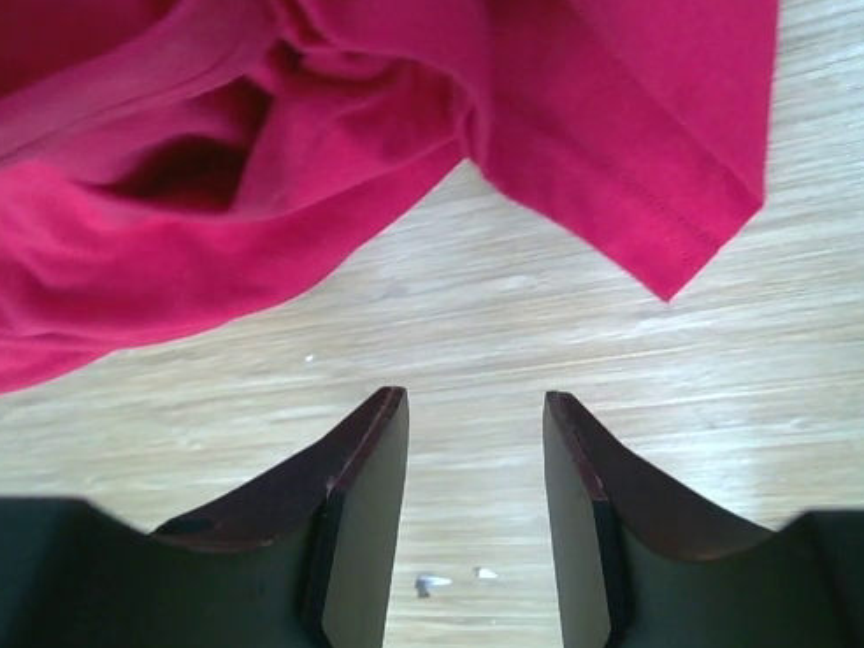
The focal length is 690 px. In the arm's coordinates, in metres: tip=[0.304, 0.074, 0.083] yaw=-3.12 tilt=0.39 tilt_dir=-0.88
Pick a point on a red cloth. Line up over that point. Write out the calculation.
Red cloth: at (417, 23)
Spot straight below the gripper: (534, 254)
Error right in the image ≈ -0.014 m
Error up in the image ≈ 0.074 m
Image right, in the arm's axes = (cos(yaw), sin(yaw)) = (cos(-3.12), sin(-3.12)) = (-1.000, -0.022)
Image up, in the arm's axes = (-sin(yaw), cos(yaw)) = (0.022, -1.000)
Move = error right × image right + error up × image up = -0.014 × (-1.000, -0.022) + 0.074 × (0.022, -1.000) = (0.016, -0.074) m
Target = tip + move = (0.304, 0.074) + (0.016, -0.074) = (0.320, 0.000) m
Length of the move = √(0.016² + (-0.074)²) = 0.076 m
Lined up to begin with (within 0.02 m)? 0.076 ≥ 0.02, so no
